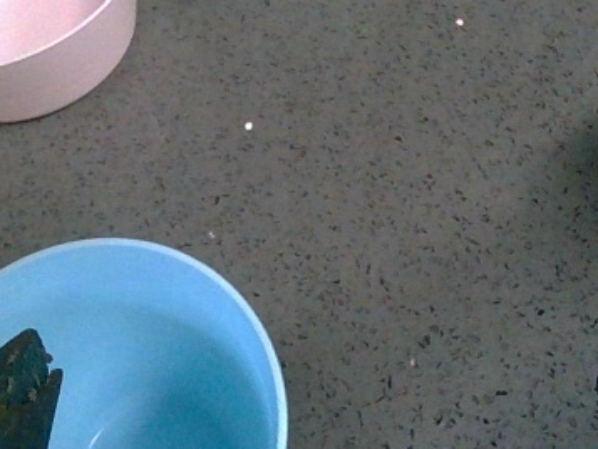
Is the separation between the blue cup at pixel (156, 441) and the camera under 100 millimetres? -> no
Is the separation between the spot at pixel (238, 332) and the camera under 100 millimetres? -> no
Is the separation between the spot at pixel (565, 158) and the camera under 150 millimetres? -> no
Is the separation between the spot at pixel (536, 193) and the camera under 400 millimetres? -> yes
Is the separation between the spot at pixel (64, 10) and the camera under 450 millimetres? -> yes
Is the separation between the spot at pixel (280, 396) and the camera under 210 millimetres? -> yes
